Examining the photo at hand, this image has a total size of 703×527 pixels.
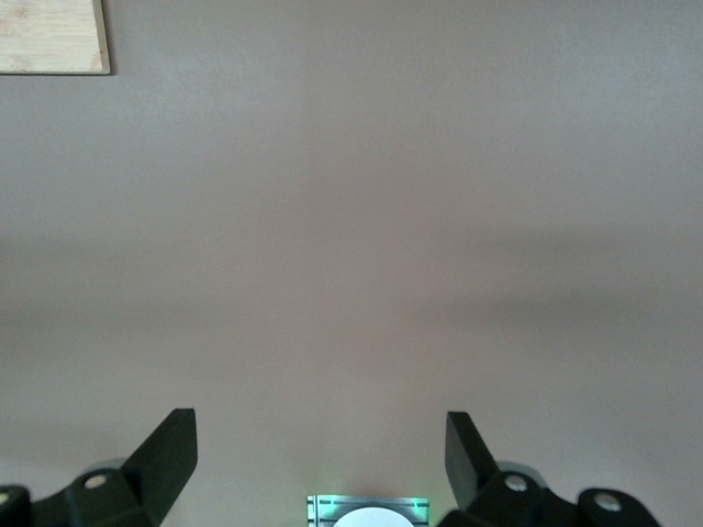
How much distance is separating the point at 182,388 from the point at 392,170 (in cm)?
43.7

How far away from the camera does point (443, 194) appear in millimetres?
533

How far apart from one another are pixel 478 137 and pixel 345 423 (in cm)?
44.0

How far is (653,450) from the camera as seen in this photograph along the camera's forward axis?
2.053ft

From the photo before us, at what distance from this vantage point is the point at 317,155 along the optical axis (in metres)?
0.525

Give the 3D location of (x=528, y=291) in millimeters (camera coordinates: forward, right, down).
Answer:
(564, 232, 35)

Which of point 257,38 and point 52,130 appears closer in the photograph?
point 257,38

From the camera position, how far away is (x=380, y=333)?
1.936 feet

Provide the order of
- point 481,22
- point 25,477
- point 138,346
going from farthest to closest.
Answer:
point 25,477 > point 138,346 > point 481,22

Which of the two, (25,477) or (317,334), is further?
(25,477)

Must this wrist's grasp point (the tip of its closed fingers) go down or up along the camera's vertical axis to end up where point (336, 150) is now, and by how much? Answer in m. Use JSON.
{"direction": "up", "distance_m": 0.200}

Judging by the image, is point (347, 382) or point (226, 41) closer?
point (226, 41)

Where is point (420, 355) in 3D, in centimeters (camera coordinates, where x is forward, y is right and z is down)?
(59.7, 9.2, 12.6)

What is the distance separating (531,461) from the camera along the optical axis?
25.21 inches

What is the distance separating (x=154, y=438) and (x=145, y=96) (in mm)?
504

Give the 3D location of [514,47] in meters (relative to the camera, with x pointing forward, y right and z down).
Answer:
(0.482, 0.183, -0.249)

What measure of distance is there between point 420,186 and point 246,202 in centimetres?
22.2

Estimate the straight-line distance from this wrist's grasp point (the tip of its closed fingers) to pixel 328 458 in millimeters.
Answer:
546

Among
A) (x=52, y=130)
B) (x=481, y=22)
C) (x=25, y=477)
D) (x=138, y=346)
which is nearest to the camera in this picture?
(x=481, y=22)

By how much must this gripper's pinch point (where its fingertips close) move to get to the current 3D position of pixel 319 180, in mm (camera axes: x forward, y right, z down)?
(370, -33, -166)

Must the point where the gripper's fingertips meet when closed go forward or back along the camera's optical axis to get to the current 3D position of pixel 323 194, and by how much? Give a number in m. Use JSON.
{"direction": "forward", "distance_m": 0.375}

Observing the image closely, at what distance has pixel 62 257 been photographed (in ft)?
1.890

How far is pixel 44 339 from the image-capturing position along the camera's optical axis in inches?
24.14

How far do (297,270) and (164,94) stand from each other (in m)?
0.270

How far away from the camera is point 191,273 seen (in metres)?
0.576

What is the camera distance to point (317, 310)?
0.584 metres

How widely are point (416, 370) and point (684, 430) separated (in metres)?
0.404
